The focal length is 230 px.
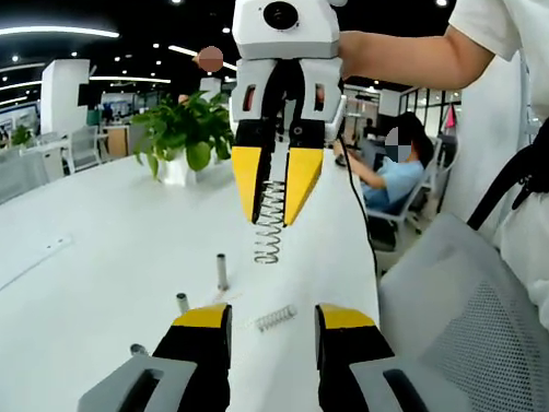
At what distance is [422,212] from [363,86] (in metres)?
4.081

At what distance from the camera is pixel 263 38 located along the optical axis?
0.129 metres

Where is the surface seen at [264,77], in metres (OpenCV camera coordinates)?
(-0.007, -0.094, 0.151)

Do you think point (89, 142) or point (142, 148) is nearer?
point (142, 148)

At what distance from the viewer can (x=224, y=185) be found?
739 mm

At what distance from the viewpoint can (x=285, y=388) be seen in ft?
0.592

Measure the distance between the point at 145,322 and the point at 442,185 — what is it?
3.364m

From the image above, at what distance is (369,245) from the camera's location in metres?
0.461

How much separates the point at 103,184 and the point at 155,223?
16.36 inches

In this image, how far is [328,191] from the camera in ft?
2.516

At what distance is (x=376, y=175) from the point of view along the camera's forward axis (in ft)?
3.296

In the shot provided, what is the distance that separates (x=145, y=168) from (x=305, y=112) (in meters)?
0.911

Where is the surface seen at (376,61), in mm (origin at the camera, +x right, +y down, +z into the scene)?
(121, -169, 214)

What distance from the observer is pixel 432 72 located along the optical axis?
0.684ft

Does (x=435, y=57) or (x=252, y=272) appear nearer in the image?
(x=435, y=57)

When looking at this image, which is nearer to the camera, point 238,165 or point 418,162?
point 238,165

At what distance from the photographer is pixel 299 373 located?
0.651 feet
